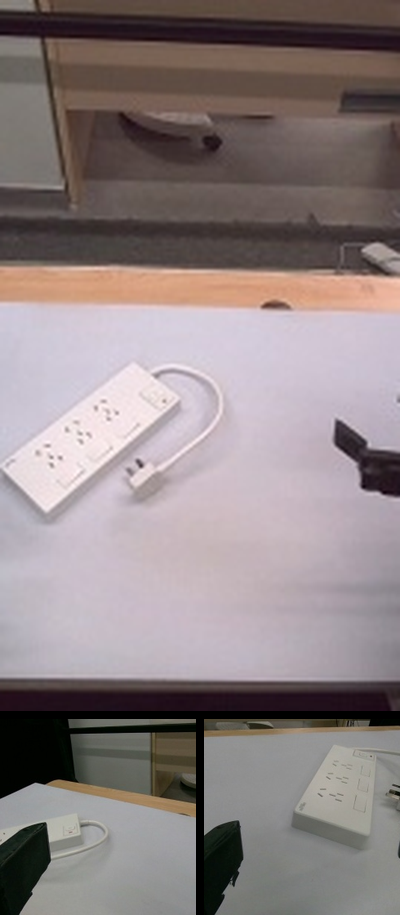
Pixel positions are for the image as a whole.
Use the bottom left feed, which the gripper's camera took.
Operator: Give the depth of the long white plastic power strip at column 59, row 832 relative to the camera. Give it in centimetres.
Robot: Looks like 36.4 cm.
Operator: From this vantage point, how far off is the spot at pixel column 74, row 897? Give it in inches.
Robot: About 10.3 in.
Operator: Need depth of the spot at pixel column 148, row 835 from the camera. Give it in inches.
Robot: The camera is 13.8 in from the spot at pixel column 148, row 835.
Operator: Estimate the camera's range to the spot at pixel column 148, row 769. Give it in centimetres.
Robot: Somewhere near 150.6 cm.
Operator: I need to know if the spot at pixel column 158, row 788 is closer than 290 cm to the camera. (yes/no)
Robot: Yes.
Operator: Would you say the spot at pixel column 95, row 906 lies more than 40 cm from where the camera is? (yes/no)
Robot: No.
